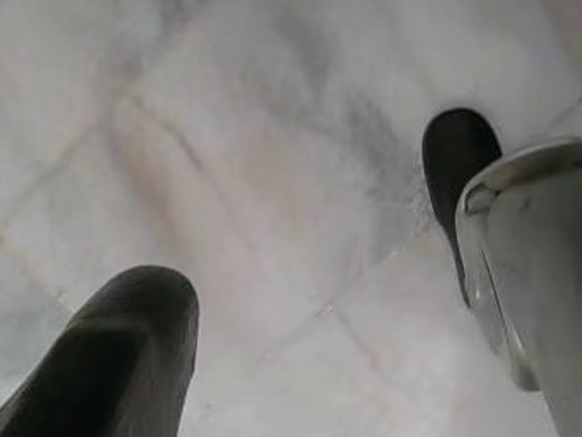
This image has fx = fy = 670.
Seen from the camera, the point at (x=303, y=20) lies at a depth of 62 centimeters.
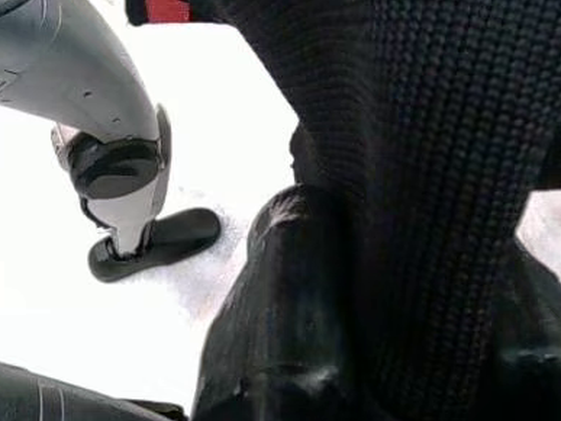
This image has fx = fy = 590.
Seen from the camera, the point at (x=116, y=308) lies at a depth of 81 centimeters.
